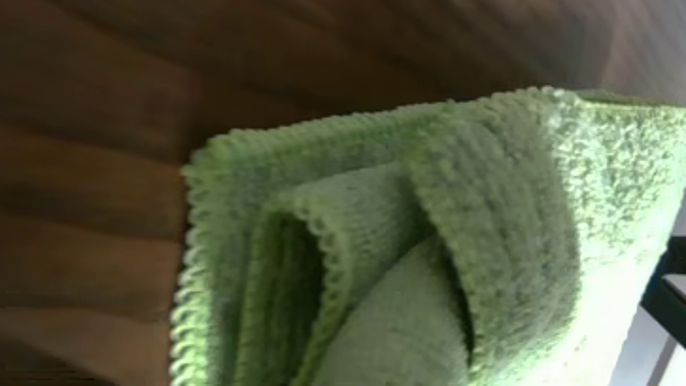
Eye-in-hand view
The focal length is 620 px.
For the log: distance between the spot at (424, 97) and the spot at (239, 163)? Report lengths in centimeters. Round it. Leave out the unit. 5
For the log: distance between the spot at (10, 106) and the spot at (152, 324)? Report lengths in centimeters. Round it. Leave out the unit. 4
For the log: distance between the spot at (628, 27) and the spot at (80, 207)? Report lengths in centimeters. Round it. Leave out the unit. 19
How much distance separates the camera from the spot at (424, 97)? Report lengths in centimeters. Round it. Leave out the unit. 12
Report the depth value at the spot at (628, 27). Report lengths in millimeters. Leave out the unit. 206
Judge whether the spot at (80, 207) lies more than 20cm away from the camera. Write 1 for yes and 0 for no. 0
